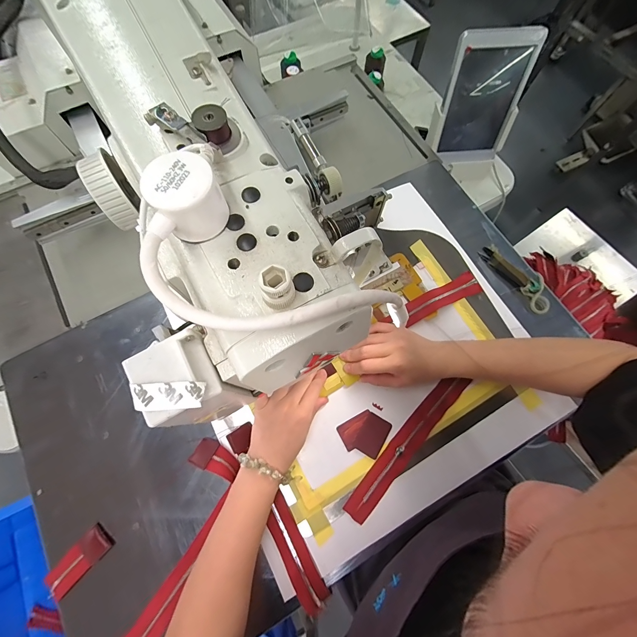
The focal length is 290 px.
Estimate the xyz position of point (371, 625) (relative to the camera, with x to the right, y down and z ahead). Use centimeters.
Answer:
(4.6, 26.4, 25.1)

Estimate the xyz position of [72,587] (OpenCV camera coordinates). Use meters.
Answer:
(-0.282, 0.309, 0.334)

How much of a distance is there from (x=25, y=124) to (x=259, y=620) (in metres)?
0.84

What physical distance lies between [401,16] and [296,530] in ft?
6.46

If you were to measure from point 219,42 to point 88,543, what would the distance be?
77.4cm

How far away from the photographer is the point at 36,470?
376mm

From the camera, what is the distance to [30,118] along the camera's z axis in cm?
48.6

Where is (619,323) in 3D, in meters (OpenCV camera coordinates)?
(0.715, 0.013, 0.693)

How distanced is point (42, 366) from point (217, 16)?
0.64 metres

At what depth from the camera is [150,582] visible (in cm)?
34.7

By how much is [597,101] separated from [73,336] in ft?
9.08

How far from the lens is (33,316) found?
449 millimetres

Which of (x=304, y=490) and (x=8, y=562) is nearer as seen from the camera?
(x=304, y=490)

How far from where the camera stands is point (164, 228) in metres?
0.16

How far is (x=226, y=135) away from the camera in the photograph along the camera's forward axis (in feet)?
0.67

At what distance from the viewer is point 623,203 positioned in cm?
156.2

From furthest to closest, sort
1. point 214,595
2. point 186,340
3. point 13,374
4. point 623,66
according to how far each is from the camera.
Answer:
1. point 623,66
2. point 13,374
3. point 214,595
4. point 186,340

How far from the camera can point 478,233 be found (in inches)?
19.33

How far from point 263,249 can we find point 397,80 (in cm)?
88.2

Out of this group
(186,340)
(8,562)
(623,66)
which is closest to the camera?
(186,340)

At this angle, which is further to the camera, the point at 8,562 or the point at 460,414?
the point at 8,562

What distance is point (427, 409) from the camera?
0.41 meters

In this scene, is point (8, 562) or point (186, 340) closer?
point (186, 340)
